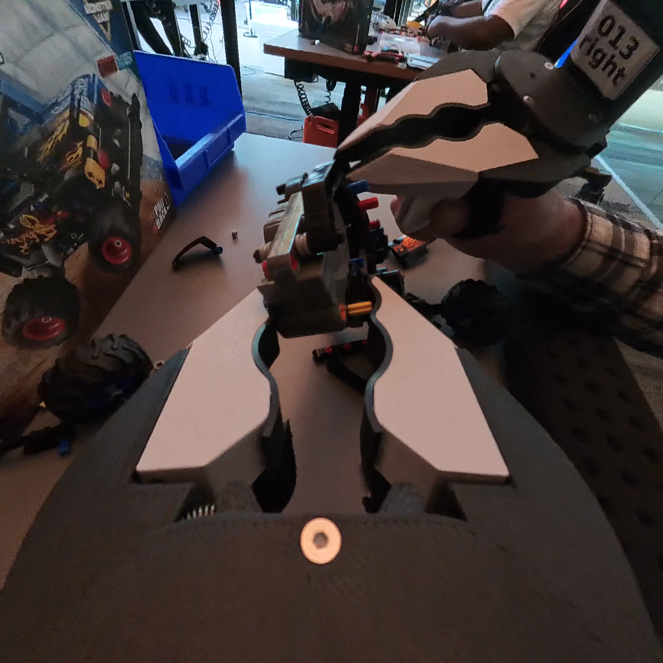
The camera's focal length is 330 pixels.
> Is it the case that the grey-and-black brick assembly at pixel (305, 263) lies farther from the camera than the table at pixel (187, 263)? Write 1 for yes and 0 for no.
0
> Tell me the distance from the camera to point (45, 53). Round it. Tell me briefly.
0.17 m, roughly.
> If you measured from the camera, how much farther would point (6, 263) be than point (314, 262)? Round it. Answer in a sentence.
The gap is 0.07 m.
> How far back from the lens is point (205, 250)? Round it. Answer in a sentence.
The camera is 0.33 m from point (205, 250).
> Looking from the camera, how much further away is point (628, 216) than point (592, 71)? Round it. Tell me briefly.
1.88 m farther.
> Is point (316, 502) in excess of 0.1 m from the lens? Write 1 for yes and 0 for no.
1
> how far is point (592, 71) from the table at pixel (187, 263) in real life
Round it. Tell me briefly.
0.32 m
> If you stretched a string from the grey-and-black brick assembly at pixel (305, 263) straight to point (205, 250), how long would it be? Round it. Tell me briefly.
About 0.26 m, straight-line.
